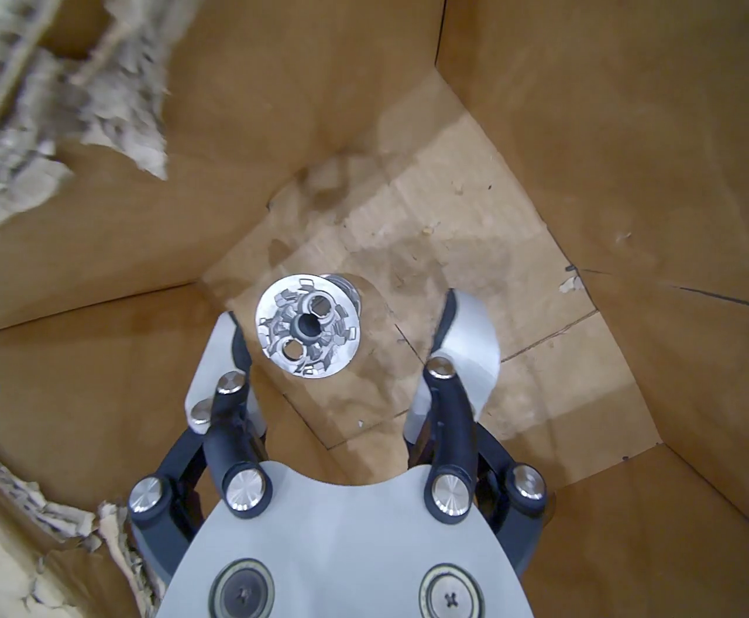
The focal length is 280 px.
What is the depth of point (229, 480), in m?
0.059
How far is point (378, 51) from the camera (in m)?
0.110
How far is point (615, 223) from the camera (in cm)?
10.7
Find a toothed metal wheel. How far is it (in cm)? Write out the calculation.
Pixel: (305, 316)
Edge pixels: (256, 326), (359, 326)
Span in the image = 359 − 256 = 103 px
Physical span ≈ 5.7 cm
Depth = focal length × physical span / span in the image = 280 × 5.7 / 103 = 15.5 cm
